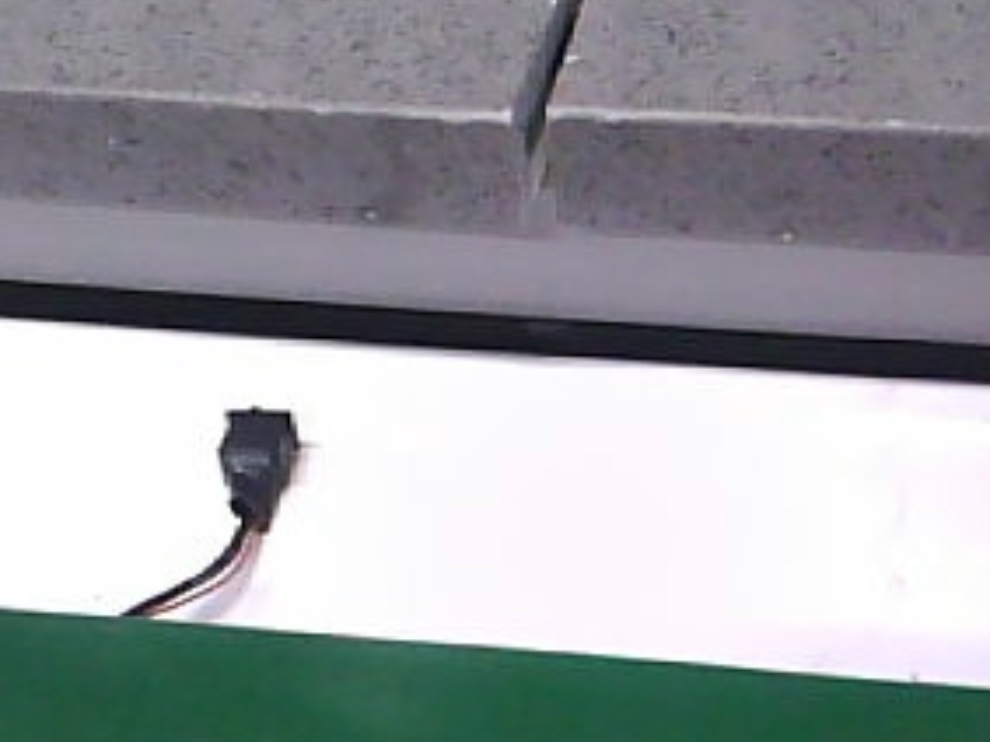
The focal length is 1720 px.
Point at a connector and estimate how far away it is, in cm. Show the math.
Pixel: (257, 453)
Opposite edges: (240, 519), (268, 411)
Apparent size = √((268 − 240)² + (519 − 411)²) = 112 px
Actual size ≈ 3.4 cm
Depth = focal length × actual size ÷ apparent size = 1720 × 3.4 ÷ 112 = 52.2 cm
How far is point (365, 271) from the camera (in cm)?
54.7
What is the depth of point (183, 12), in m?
0.521
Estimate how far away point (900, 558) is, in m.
0.482
